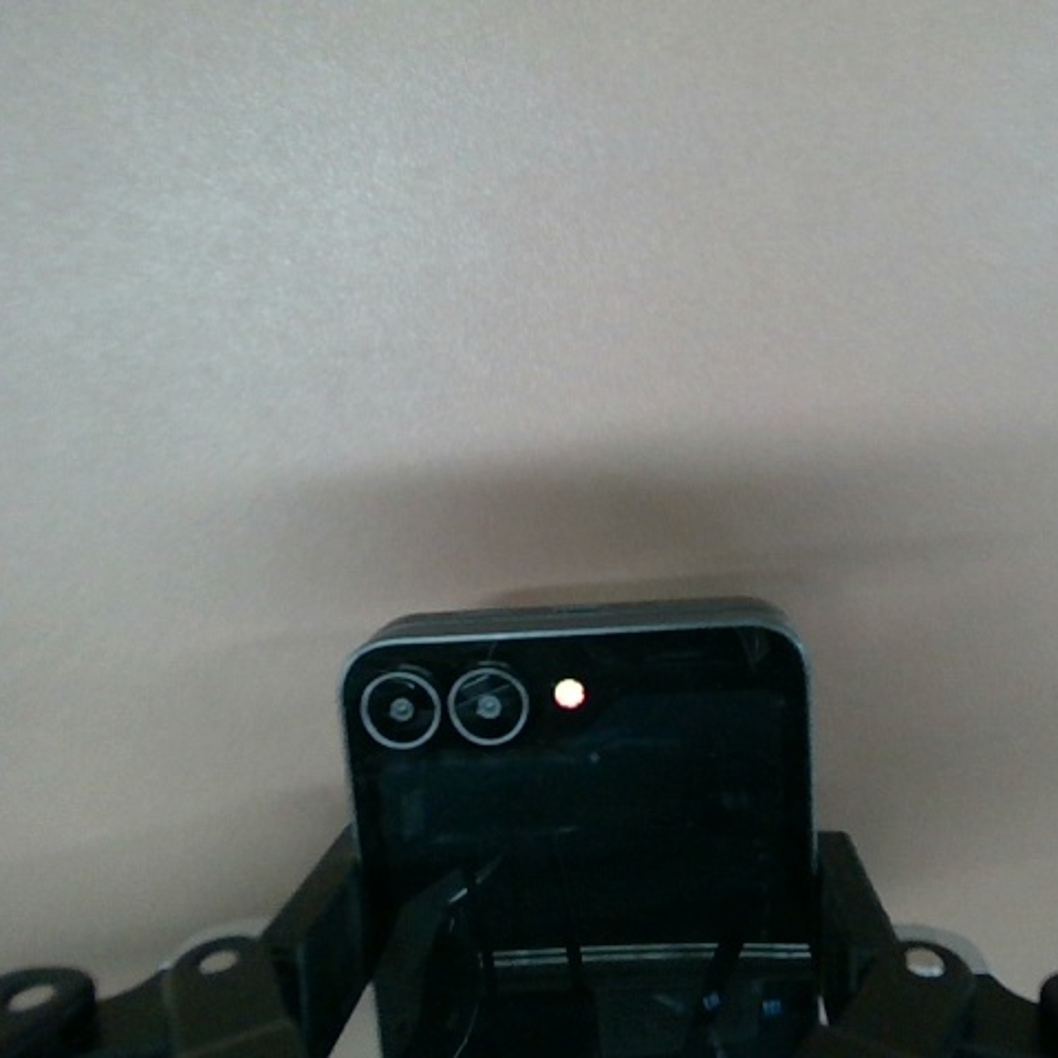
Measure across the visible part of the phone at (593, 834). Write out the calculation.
Real size: about 7.5 cm
Endpoints: (358, 844), (812, 825)
Apparent size = sqrt((812 - 358)^2 + (844 - 825)^2) = 454 px
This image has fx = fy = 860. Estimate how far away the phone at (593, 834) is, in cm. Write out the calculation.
Distance = focal length * real size / apparent size = 860 * 7.5 / 454 = 14.2 cm
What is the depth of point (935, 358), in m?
0.184
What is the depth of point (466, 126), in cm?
17.3
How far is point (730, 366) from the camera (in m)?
0.181
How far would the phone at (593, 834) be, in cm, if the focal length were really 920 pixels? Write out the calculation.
Distance = focal length * real size / apparent size = 920 * 7.5 / 454 = 15.2 cm
